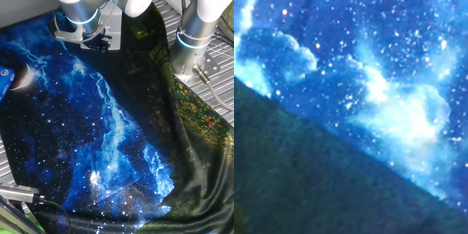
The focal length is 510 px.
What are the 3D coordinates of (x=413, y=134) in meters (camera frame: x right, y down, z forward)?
(0.037, 0.011, 0.310)

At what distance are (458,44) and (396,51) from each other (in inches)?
1.36

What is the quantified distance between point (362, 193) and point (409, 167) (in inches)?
1.30

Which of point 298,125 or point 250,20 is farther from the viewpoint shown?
point 298,125

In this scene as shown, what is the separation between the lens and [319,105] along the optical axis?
296 mm

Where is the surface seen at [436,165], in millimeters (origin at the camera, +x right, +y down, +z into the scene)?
(52, 30, 320)

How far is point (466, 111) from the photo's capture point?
31.1cm

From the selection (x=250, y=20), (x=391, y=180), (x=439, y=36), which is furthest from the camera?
(x=391, y=180)

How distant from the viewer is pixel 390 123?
0.31 m

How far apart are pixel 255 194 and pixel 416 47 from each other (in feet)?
0.42

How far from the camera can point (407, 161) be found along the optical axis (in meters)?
0.32

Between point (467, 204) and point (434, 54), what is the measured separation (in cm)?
10.0

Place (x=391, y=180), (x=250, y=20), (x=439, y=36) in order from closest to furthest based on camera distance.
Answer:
(x=250, y=20) < (x=439, y=36) < (x=391, y=180)

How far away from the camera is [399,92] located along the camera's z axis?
0.30 meters

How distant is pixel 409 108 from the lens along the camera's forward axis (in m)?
0.30

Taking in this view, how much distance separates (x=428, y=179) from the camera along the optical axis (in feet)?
1.06

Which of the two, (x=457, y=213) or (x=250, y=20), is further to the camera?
(x=457, y=213)

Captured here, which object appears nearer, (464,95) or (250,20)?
(250,20)

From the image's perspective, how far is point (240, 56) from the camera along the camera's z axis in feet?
0.92

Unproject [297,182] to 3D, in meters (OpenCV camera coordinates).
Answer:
(-0.033, 0.040, 0.310)

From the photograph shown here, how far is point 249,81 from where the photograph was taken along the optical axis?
28.4cm

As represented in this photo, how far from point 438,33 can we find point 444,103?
1.62 inches
